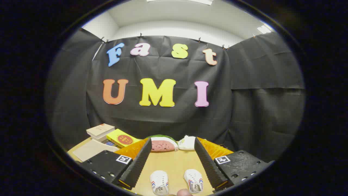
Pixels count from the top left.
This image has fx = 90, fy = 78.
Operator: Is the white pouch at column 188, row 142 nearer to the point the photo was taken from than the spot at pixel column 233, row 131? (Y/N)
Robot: Y
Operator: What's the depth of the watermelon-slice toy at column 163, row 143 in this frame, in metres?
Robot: Depth: 0.551 metres.
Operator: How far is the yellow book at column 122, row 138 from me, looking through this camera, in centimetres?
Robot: It's 52.6 centimetres away.
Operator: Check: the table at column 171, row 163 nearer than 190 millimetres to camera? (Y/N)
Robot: N
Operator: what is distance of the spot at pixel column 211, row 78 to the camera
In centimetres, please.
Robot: 95.3 centimetres, roughly.
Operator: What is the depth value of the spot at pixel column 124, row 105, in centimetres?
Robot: Its depth is about 80.4 centimetres.
